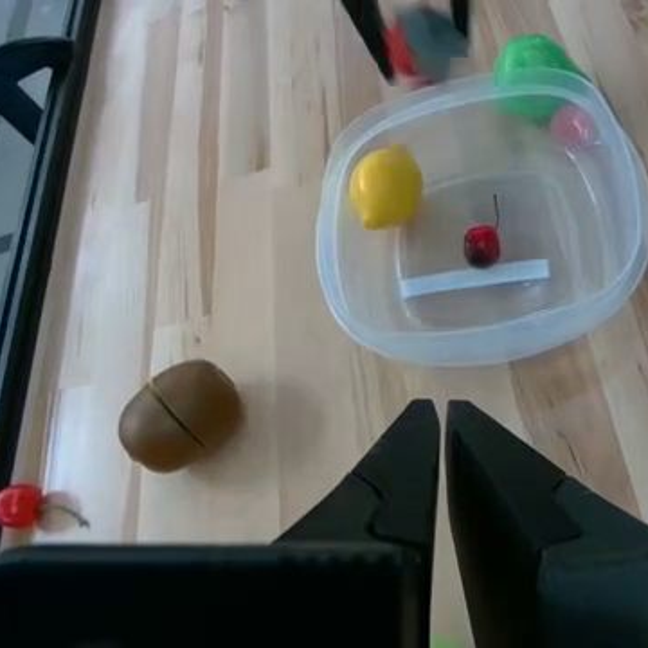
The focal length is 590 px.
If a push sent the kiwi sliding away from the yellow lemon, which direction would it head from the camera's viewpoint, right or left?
left
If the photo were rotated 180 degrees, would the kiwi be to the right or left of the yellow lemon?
right
